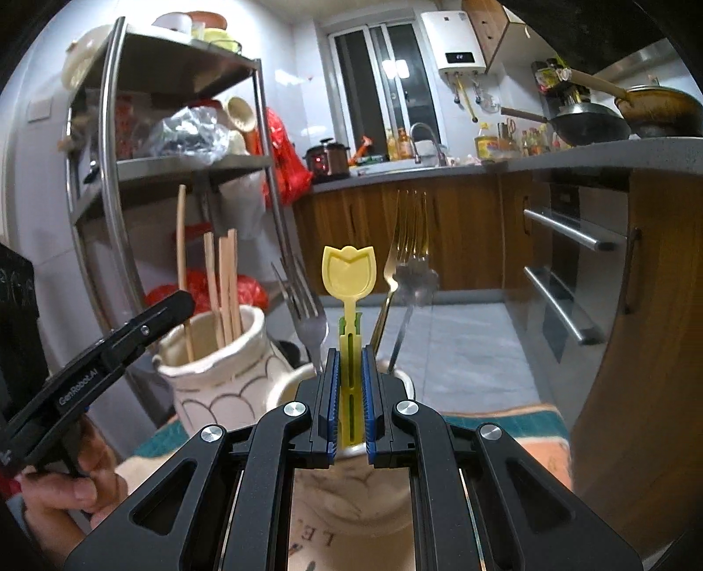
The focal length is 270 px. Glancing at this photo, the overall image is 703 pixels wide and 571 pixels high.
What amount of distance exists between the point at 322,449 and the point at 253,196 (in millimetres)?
988

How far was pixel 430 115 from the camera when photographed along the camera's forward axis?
1.721 metres

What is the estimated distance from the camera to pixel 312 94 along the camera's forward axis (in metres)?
1.654

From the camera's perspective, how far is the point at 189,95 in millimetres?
699

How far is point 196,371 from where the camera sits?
0.381 feet

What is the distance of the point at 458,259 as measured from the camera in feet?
4.643

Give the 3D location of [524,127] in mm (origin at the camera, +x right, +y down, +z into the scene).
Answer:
(1067, -988, 1212)

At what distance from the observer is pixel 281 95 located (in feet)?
4.760

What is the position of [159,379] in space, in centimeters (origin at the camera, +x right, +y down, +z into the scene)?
(-40.0, 19.2, 43.5)

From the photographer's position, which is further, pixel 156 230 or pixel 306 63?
pixel 306 63

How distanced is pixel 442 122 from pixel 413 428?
2088 millimetres

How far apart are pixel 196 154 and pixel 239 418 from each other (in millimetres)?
576

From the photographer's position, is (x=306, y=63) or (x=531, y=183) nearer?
(x=531, y=183)

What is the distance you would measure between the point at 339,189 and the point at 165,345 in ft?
4.744

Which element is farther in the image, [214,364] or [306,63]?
[306,63]

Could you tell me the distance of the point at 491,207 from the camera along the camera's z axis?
4.106 ft

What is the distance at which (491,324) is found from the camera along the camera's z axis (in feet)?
4.123

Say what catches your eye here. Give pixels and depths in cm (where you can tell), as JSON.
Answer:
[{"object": "chopstick jar", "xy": [219, 374], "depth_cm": 12.3}, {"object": "yellow tulip-shaped plastic utensil", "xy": [349, 273], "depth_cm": 13.0}, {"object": "steel shelf rack", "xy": [110, 175]}, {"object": "gold fork", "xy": [408, 237]}, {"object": "steel fork", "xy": [304, 303], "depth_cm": 17.4}, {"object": "spoon", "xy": [416, 281], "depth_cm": 14.5}]
